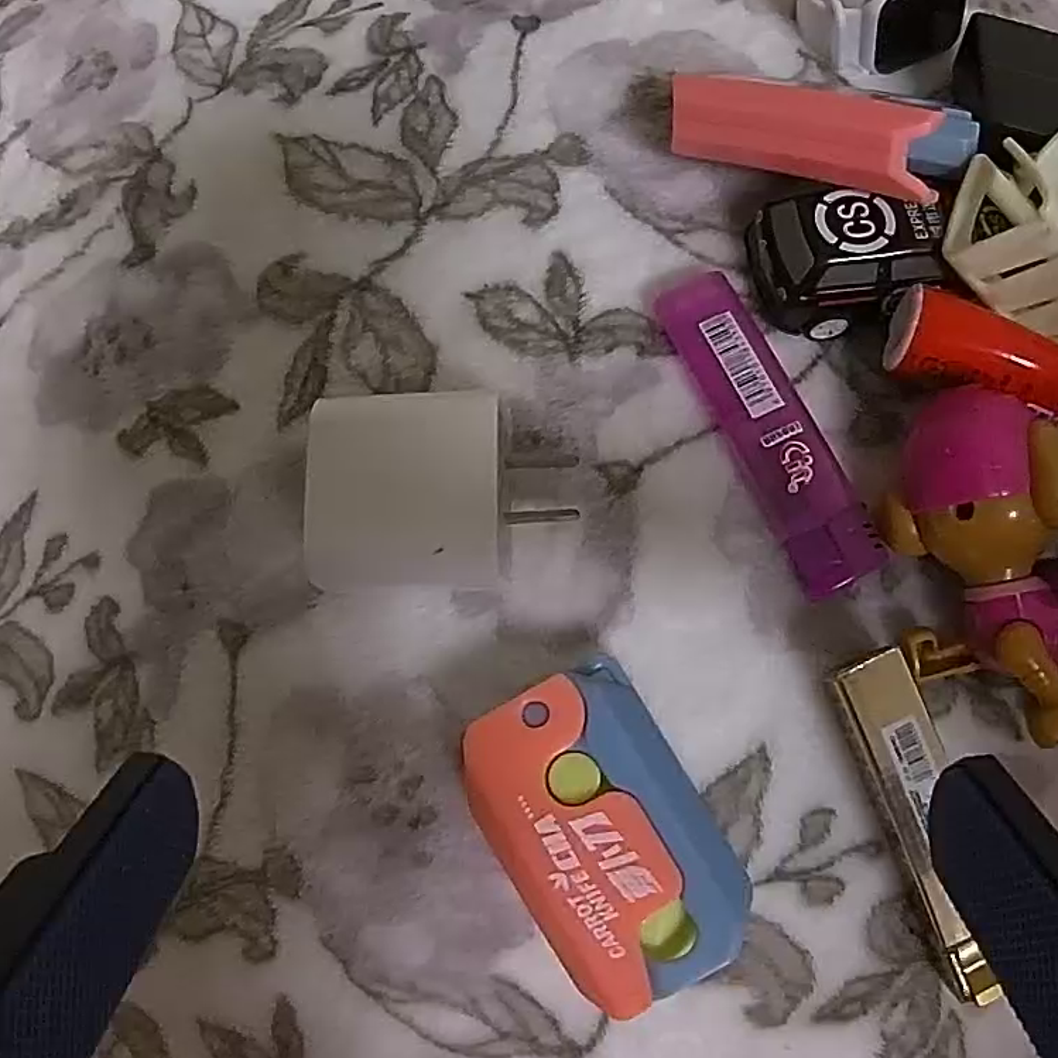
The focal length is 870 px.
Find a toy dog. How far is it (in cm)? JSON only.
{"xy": [1007, 548], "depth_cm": 15.8}
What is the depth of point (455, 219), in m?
0.22
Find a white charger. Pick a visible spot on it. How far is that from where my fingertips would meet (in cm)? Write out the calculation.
Where the fingertips would meet: at (555, 739), depth ≈ 13.1 cm
White charger: at (403, 492), depth ≈ 17.6 cm
Forward = object depth − fingertip depth = 17.6 − 13.1 = 4.5 cm
Right of the fingertips ≈ -3.1 cm
Down from the fingertips ≈ -3.9 cm
Straight-line distance = √(forward² + right² + down²) = √(4.5² + (-3.1)² + (-3.9)²) = 6.7 cm
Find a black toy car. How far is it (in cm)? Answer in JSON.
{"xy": [845, 252], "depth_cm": 17.9}
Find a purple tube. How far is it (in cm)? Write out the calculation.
Location: (767, 435)
Edges: (730, 454), (809, 412)
Apparent size = √((809 − 730)² + (454 − 412)²) = 89 px
Real size ≈ 2.0 cm
Depth = focal length × real size / apparent size = 870 × 2.0 / 89 = 19.6 cm
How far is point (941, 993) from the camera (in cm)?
16.0
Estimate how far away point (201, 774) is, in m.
0.19
